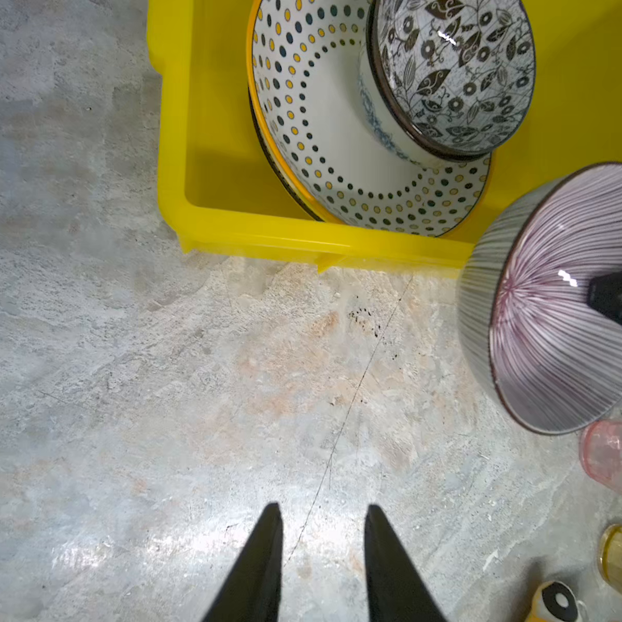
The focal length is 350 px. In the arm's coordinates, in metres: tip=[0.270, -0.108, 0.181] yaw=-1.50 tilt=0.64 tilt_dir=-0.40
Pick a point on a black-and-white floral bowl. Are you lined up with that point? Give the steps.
Black-and-white floral bowl: at (451, 75)
Going straight down, the gripper lands at: (242, 416)
Error right in the picture ≈ 0.140 m
Error up in the picture ≈ 0.235 m
Picture right, in the arm's axes = (cos(yaw), sin(yaw)) = (cos(-1.50), sin(-1.50)) = (0.071, -0.997)
Picture up, in the arm's axes = (-sin(yaw), cos(yaw)) = (0.997, 0.071)
Move = error right × picture right + error up × picture up = 0.140 × (0.071, -0.997) + 0.235 × (0.997, 0.071) = (0.244, -0.123) m
Goal = tip + move = (0.270, -0.108) + (0.244, -0.123) = (0.514, -0.231) m
Length of the move = √(0.244² + (-0.123)²) = 0.273 m
Lined up (within 0.02 m)? 0.273 ≥ 0.02, so no
